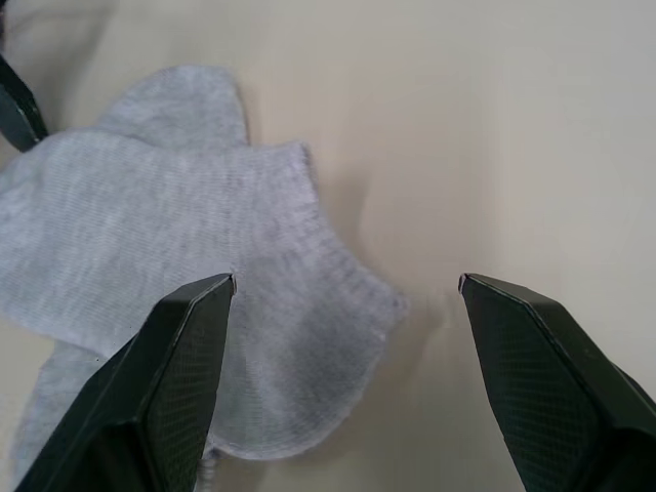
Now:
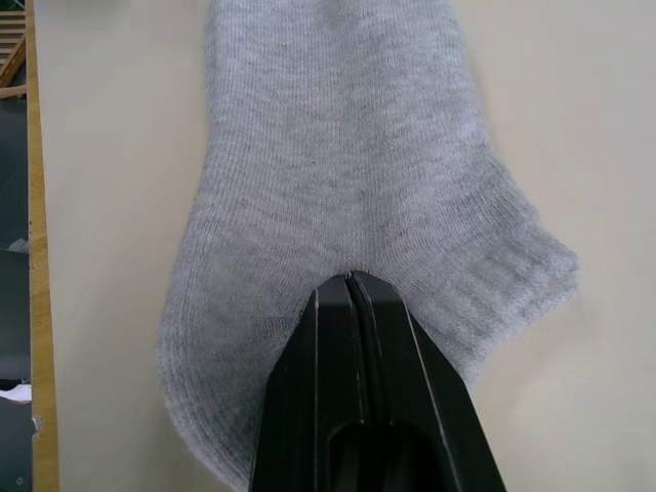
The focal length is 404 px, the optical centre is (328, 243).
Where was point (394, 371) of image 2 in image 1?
on the gripper
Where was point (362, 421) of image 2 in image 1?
on the gripper
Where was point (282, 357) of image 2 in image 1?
on the gripper
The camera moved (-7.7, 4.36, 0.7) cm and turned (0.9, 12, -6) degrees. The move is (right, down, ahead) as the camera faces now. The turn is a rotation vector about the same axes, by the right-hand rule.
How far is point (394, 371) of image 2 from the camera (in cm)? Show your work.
Same point in image 1: it moves with the camera, so can't triangulate
Depth ~ 6.2 cm
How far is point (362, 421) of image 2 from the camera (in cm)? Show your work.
Same point in image 1: it moves with the camera, so can't triangulate
Depth ~ 5.6 cm
